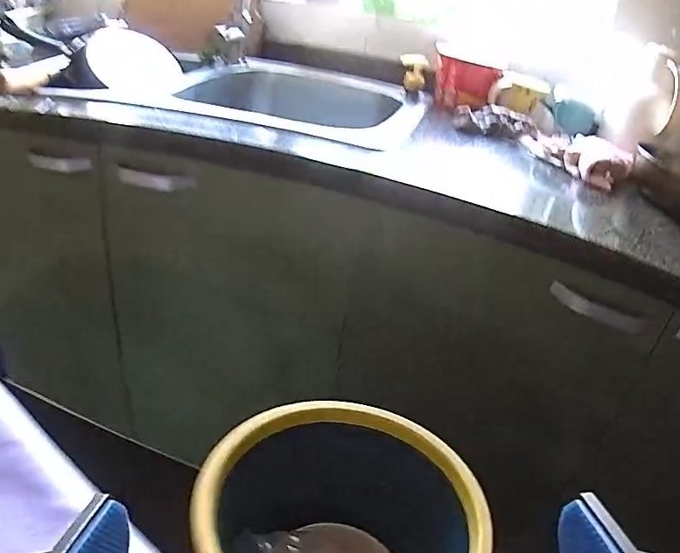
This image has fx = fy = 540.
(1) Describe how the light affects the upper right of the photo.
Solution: Strong light there washes out the wall and some of the items on the counter.
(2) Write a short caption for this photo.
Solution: A kitchen counter with a sink and dark cabinets, seen from above a yellow-rimmed bin.
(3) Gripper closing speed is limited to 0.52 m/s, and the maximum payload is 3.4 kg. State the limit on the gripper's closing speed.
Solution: The gripper's closing speed is limited to 0.52 m/s.
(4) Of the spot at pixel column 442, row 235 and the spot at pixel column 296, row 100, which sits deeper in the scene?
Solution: The spot at pixel column 296, row 100.
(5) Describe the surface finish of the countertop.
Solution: The countertop is dark, glossy and speckled, with bright reflections on it.
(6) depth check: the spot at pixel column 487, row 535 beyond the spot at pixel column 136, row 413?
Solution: No.
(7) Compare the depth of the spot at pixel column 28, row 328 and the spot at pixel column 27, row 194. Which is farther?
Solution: The spot at pixel column 28, row 328.
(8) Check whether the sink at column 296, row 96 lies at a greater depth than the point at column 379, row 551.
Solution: Yes.
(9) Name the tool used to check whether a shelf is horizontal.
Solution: A spirit level
